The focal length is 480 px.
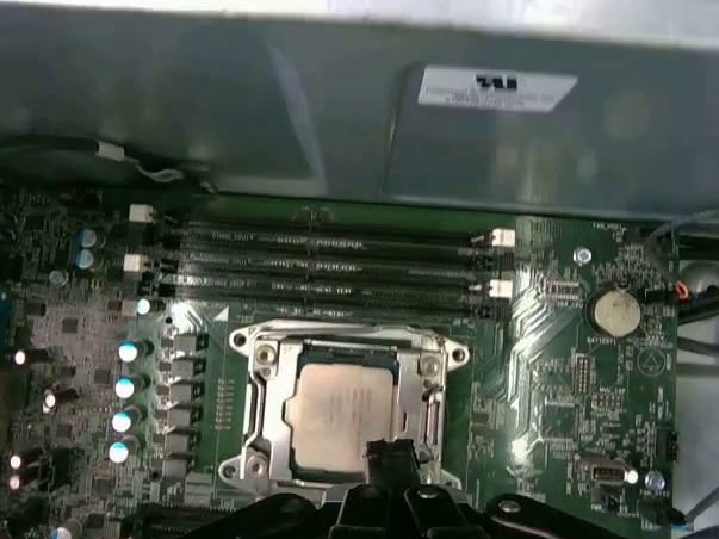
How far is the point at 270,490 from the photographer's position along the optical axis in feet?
0.646

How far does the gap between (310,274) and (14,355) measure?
13.3cm

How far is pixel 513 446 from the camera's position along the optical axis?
0.201m

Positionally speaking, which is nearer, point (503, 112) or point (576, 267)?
point (503, 112)

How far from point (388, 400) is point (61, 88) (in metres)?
0.152

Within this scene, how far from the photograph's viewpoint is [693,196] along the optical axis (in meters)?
0.167

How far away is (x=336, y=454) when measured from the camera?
0.192 meters

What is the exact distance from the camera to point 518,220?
0.684 ft

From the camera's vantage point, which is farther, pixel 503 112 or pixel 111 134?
pixel 111 134

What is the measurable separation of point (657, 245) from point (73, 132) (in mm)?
229

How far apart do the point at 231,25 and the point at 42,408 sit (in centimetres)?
18.9

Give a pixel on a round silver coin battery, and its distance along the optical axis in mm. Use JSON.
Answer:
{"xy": [613, 311], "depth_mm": 199}

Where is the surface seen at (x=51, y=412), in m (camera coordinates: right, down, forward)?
(-0.132, 0.061, 0.200)

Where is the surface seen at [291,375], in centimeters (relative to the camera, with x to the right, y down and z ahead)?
(-2.8, 4.4, 19.6)

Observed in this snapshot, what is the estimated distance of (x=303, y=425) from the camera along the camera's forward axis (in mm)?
194

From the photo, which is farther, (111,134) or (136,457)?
(136,457)

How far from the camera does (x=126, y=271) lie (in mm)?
193

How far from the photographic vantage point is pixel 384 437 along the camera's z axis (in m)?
0.193
